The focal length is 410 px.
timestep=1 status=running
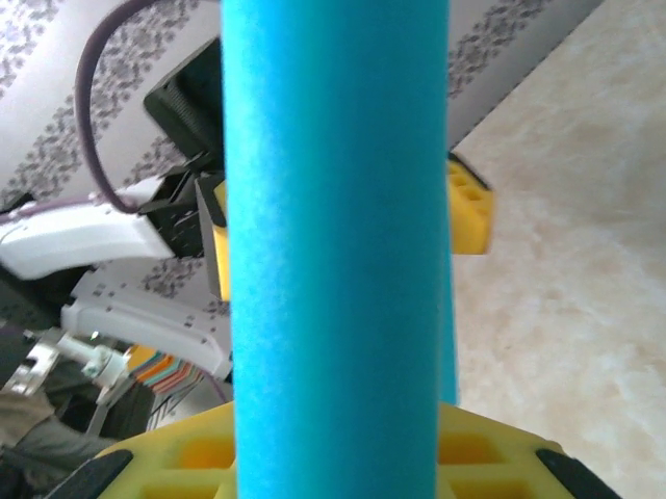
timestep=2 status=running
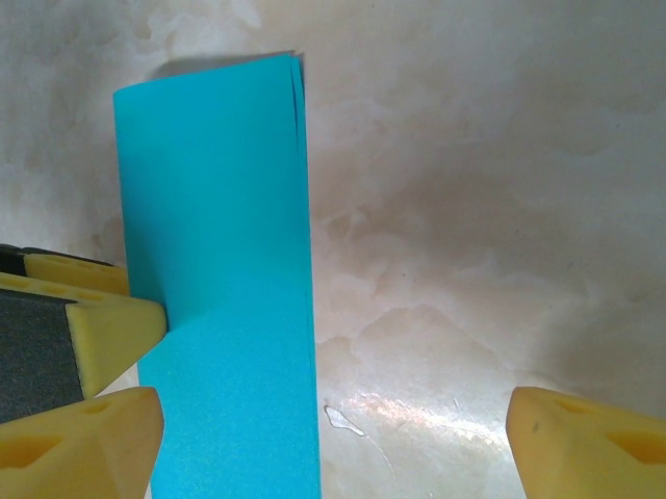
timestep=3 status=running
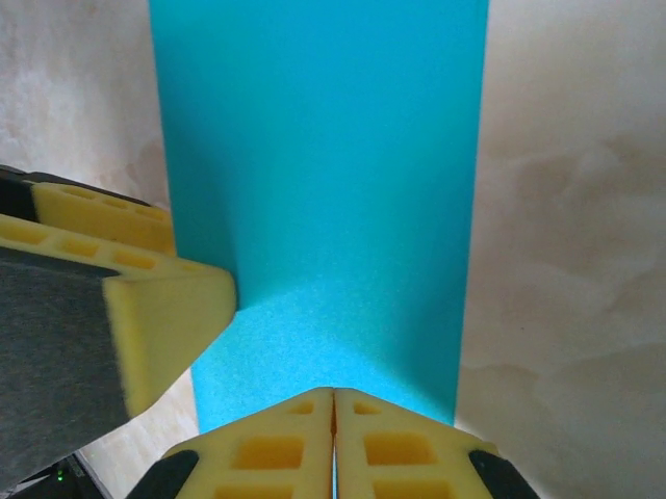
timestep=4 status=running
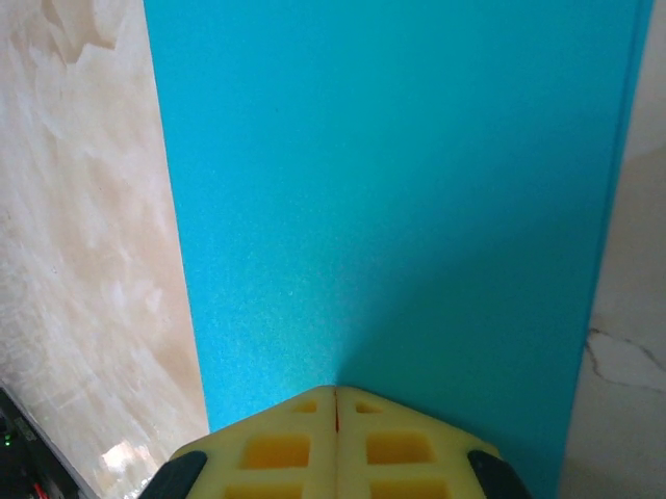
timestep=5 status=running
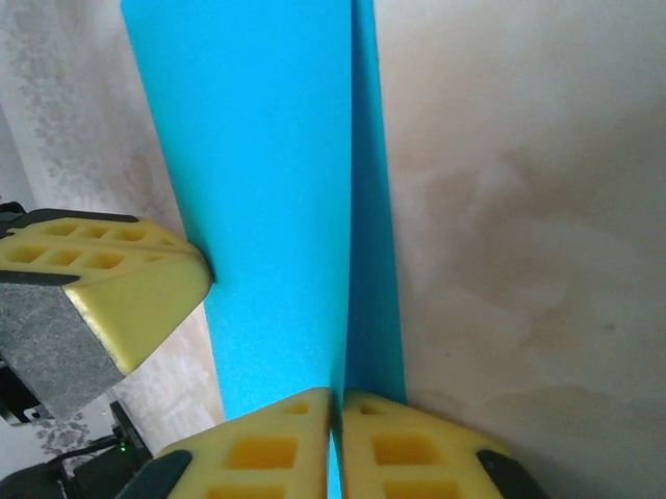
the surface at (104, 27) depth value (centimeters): 15.2
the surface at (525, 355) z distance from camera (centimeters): 6.0
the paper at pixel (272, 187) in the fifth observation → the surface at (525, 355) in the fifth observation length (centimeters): 6.4
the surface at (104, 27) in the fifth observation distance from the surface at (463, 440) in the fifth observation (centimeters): 18.0
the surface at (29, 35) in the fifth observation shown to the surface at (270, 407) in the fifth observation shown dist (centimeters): 31.4
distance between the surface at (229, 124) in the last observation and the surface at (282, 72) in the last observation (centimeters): 2.8
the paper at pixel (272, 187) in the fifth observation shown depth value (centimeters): 9.7
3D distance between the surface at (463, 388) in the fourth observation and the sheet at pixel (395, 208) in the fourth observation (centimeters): 3.4
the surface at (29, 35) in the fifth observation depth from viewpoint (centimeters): 26.4
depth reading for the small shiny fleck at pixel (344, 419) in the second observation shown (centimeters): 14.3
